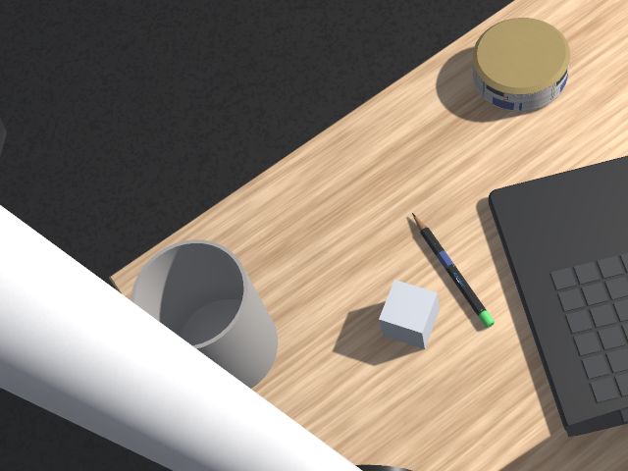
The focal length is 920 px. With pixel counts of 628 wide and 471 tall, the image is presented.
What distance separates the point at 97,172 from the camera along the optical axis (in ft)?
5.744

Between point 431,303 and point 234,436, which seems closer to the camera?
point 234,436

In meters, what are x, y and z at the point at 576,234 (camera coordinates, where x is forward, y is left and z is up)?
(0.755, -0.215, 0.001)

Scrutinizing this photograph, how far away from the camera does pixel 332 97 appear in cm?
174.0

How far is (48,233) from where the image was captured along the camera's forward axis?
1706 mm

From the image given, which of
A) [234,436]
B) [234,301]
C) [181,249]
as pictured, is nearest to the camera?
[234,436]

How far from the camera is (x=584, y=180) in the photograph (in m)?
0.776

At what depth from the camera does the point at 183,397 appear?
316 millimetres

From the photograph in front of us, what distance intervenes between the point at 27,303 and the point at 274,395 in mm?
515

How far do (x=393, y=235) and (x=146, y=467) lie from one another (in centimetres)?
83.9

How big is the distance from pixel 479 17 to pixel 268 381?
3.946 feet

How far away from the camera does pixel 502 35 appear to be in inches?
32.65

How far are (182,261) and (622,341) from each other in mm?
345

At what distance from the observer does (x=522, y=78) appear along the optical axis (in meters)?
0.805

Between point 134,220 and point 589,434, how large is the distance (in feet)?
3.750

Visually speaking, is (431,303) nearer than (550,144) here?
Yes

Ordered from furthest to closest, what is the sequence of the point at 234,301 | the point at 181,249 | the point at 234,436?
the point at 234,301
the point at 181,249
the point at 234,436

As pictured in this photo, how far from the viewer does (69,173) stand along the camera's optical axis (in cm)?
176.1

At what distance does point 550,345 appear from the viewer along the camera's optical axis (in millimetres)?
716

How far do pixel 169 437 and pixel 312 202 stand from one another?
51.4cm

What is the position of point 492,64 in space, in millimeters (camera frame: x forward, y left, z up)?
(817, -158, 152)

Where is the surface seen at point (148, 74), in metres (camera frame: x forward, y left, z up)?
(1.840, 0.330, 0.322)
